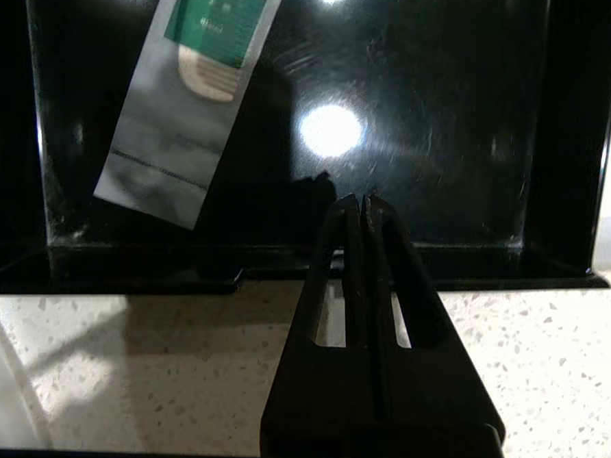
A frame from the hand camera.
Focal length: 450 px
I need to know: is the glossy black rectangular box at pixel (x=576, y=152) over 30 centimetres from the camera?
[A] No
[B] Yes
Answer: A
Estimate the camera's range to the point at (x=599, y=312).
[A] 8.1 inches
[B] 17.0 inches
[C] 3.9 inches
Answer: A
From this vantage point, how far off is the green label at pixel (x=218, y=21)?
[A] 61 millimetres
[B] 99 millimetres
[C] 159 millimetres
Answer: C
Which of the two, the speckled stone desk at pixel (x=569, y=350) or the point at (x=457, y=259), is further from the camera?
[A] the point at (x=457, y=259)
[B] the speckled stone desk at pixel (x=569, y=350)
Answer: B
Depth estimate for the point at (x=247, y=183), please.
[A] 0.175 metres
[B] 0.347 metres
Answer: A
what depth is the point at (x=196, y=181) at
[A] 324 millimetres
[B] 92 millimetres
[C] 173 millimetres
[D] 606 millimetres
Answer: C
